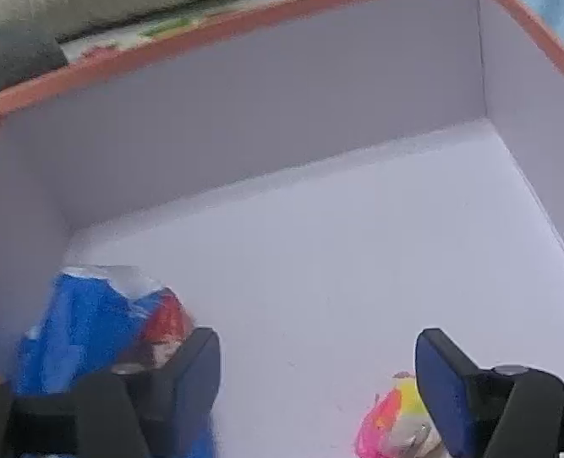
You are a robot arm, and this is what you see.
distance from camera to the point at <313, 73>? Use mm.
361
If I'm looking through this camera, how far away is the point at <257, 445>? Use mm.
287
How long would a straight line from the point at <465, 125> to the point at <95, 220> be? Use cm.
25.8
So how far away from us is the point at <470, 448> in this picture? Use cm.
9.4
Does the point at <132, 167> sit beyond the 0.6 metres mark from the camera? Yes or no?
no
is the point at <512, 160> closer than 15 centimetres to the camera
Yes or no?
no
